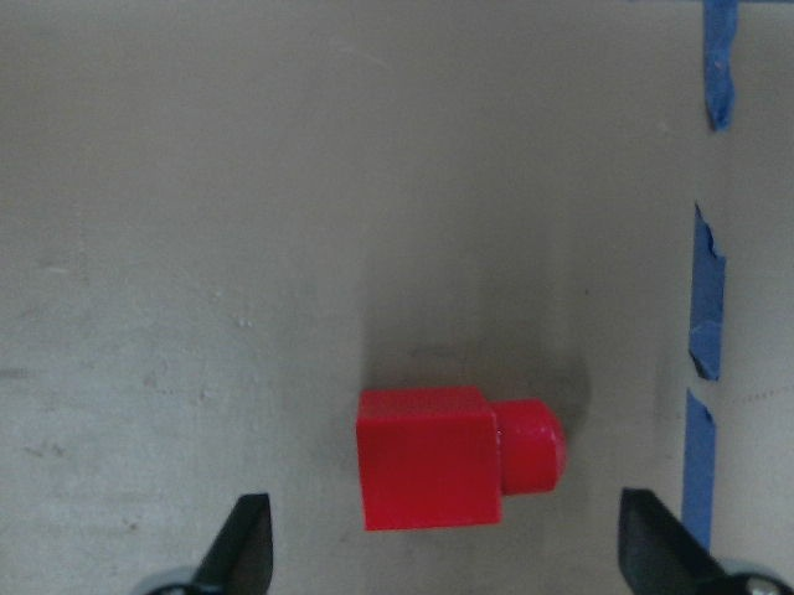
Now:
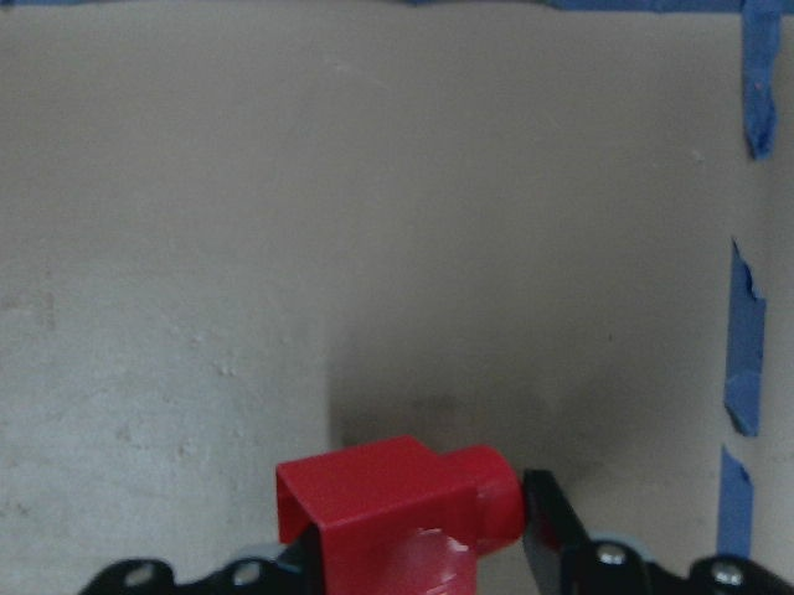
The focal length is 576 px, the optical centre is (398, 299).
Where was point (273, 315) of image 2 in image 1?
[285, 272]
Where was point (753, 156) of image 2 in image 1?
[714, 129]
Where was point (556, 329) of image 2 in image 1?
[538, 284]
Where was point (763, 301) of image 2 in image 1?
[723, 259]
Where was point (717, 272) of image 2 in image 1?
[682, 232]
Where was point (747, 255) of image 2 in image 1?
[708, 218]
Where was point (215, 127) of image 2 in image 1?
[232, 102]
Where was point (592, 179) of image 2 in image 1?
[570, 149]
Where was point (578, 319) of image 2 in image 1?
[558, 275]
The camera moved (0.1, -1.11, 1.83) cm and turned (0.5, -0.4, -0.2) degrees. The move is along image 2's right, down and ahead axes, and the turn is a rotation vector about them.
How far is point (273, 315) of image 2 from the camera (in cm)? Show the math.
Match in image 1: (285, 272)
Lens distortion: small
Corrected for the turn = (285, 272) rotated by (-0.5, 0.4, 0.2) degrees = (289, 277)
Parallax in y = 277 - 315 = -38 px
Pixels from centre = 277 - 299 = -22 px
Depth = (focal length * move down - pixels from centre * move ahead) / parallax = (576 * (-1.11) - (-22) * 1.83) / (-38) = (-639.36 - (-40.26)) / (-38) = -599.1 / (-38) = 15.8 cm
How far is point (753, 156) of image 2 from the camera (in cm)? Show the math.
Match in image 1: (714, 129)
Lens distortion: small
Corrected for the turn = (714, 129) rotated by (-0.5, 0.4, 0.2) degrees = (719, 135)
Parallax in x = 719 - 753 = -34 px
Pixels from centre = 719 - 398 = 321 px
Depth = (focal length * move right - pixels from centre * move ahead) / parallax = (576 * 0.1 - 321 * 1.83) / (-34) = (57.6 - 587.43) / (-34) = -529.83 / (-34) = 15.6 cm
